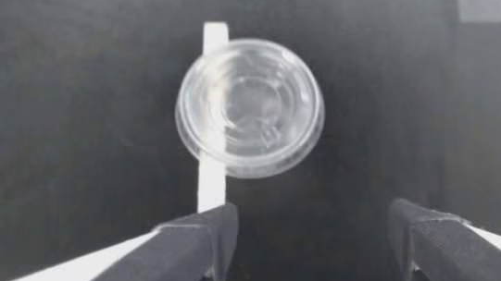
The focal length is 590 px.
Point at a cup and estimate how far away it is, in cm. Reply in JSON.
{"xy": [249, 108], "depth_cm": 21.0}
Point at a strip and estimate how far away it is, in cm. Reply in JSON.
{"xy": [214, 167], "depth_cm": 20.9}
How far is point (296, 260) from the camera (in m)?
0.202
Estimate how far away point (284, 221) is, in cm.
20.5
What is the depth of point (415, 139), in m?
0.217
